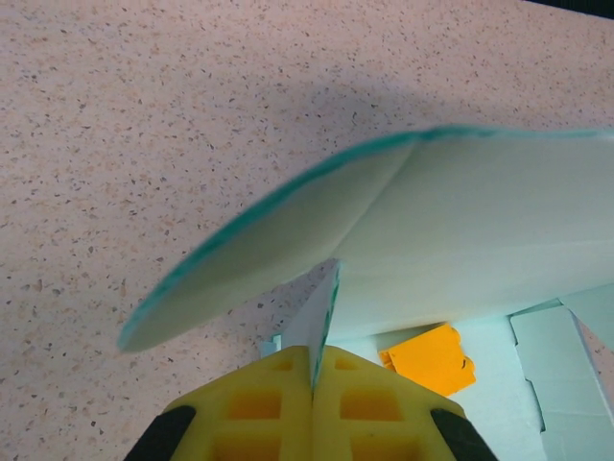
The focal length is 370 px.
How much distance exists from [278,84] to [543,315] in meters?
0.22

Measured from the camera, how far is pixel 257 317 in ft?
0.66

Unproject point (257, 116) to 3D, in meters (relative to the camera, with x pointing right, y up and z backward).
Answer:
(-0.033, 0.076, -0.252)

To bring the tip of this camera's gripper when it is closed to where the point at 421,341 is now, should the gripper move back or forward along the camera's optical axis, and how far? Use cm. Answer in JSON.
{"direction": "forward", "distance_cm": 10.0}

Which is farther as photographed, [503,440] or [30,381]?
[503,440]

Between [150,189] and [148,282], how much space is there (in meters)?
0.06

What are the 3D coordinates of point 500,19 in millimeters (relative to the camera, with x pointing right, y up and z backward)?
(180, 196, -345)

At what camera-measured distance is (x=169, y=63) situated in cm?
25.6

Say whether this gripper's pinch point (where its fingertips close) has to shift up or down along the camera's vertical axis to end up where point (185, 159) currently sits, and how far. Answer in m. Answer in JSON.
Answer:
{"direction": "up", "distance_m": 0.077}

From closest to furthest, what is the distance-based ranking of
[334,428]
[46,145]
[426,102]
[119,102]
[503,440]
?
[334,428] < [503,440] < [46,145] < [119,102] < [426,102]

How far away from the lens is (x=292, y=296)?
0.21m

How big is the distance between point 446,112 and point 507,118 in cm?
5.3

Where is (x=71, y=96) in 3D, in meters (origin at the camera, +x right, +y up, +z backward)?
(-0.148, 0.084, -0.233)

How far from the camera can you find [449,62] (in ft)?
1.01

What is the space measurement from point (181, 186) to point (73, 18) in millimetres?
154

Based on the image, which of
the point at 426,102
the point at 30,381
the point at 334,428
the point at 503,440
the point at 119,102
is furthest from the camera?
the point at 426,102

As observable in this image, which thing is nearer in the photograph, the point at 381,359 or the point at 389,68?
the point at 381,359

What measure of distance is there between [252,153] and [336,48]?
120 mm

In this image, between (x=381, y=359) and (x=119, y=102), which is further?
(x=119, y=102)

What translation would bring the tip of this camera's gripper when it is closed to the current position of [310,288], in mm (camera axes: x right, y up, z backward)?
(1, 1, -119)

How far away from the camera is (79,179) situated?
0.698 ft

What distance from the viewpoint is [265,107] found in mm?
256

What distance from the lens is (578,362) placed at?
0.608ft

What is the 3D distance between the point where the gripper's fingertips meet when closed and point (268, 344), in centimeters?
10.5

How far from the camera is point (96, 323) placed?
0.18m

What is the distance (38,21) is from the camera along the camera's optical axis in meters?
0.25

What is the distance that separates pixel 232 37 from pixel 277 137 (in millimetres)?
94
